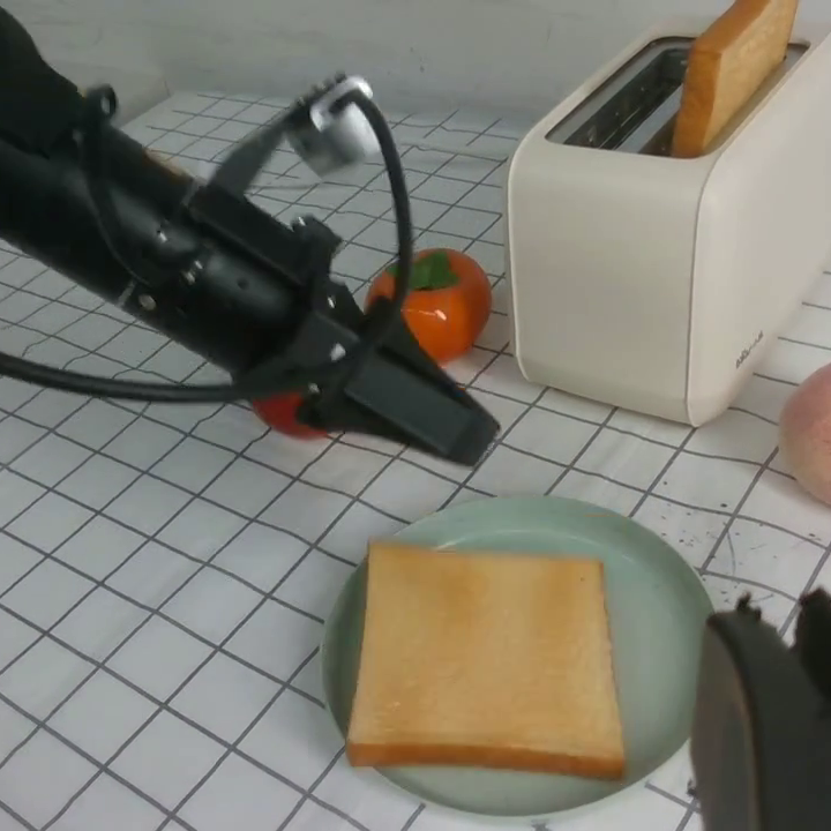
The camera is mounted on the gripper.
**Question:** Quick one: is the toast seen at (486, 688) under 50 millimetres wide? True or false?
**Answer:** False.

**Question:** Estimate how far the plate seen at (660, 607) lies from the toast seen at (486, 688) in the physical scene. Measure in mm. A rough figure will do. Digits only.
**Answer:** 110

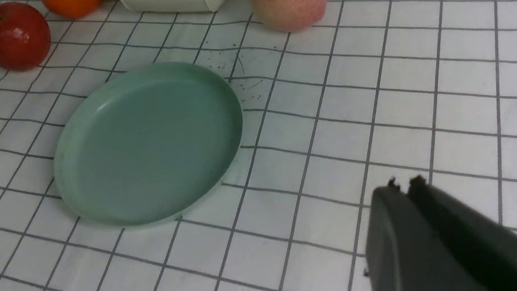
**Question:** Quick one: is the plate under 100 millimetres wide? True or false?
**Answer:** False.

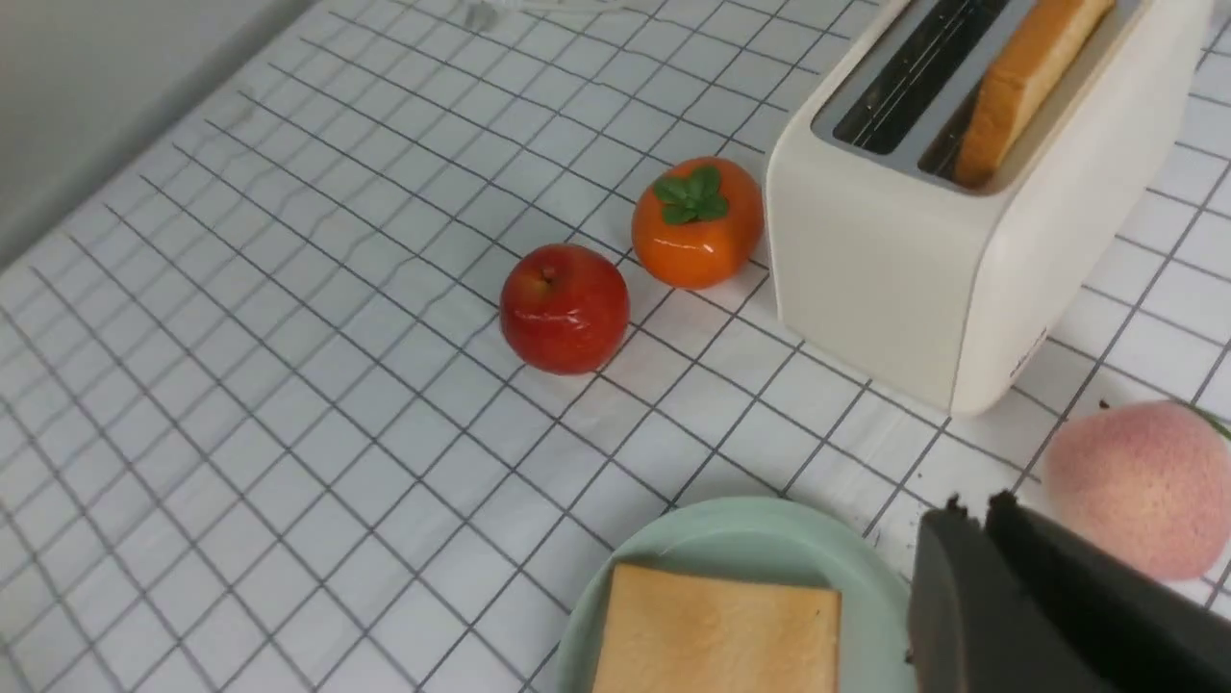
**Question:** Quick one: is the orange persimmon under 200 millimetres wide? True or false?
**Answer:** True.

